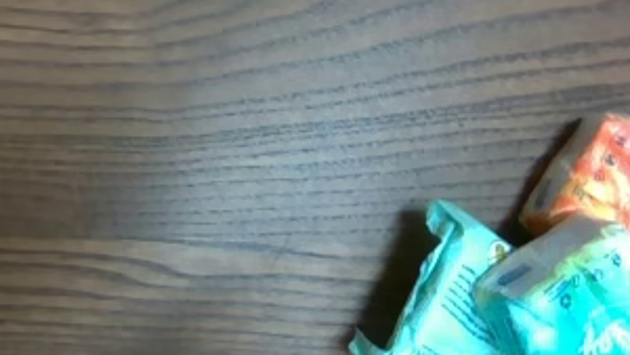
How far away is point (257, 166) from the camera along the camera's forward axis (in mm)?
271

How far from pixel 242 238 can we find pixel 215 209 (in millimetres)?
16

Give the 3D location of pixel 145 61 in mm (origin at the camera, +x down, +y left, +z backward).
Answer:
(-45, 66, -263)

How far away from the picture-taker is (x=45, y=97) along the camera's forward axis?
0.254 meters

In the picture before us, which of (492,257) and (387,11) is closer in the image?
(492,257)

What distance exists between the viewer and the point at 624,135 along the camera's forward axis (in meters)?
0.277

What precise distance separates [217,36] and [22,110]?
0.268ft

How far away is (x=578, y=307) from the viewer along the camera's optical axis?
0.236m

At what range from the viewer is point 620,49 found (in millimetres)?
307

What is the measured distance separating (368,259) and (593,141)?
3.66 inches

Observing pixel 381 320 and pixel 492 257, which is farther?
pixel 381 320

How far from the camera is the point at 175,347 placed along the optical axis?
0.259 metres

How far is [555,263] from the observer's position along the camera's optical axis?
239 mm

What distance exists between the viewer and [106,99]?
0.259 metres

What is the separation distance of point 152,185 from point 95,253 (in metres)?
0.034

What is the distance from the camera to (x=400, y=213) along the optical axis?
0.283 meters

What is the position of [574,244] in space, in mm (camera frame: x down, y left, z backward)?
(23, -84, -242)

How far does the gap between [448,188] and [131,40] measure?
139 mm

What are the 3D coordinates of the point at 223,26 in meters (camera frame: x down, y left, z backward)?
(-0.059, 0.037, -0.271)

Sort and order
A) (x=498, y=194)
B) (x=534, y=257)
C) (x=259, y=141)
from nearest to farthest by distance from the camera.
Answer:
(x=534, y=257) → (x=259, y=141) → (x=498, y=194)

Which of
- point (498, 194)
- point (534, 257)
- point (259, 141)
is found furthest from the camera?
point (498, 194)

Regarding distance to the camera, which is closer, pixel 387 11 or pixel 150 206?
pixel 150 206

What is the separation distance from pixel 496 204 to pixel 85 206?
165 millimetres
